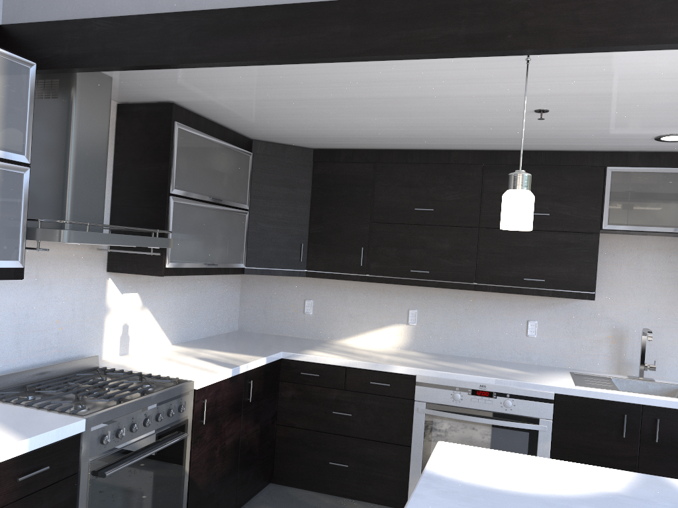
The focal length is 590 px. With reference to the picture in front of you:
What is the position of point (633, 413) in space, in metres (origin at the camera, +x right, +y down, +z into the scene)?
(1.60, 0.82, 3.20)

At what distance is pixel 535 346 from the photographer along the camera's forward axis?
13.1ft

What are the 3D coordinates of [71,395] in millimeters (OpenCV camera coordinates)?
(-1151, 573, 2530)

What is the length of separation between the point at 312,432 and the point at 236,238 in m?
1.34

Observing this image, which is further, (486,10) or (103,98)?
(103,98)

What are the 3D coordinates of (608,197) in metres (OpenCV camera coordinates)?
(1.63, -0.40, 3.55)

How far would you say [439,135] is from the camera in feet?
11.4

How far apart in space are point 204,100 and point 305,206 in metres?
1.29

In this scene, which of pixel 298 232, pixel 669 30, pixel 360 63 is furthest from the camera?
pixel 298 232

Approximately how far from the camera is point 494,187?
376cm

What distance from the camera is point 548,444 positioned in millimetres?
3305

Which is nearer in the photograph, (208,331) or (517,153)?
(517,153)

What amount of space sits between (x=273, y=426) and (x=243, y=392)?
1.84 feet

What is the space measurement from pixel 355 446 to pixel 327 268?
1.20 m

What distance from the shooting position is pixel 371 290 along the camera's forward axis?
4344 millimetres

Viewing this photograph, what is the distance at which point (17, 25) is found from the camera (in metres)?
2.38

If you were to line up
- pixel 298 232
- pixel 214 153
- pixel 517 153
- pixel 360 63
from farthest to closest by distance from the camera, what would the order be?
1. pixel 298 232
2. pixel 517 153
3. pixel 214 153
4. pixel 360 63

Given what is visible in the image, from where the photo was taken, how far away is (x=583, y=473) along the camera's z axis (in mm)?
1698

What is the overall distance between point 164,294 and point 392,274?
1491mm

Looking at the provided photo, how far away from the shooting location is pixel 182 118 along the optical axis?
124 inches

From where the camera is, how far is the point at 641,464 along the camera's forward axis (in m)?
3.19

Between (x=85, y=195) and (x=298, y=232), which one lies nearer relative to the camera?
(x=85, y=195)

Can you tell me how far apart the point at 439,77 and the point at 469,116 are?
0.65 m
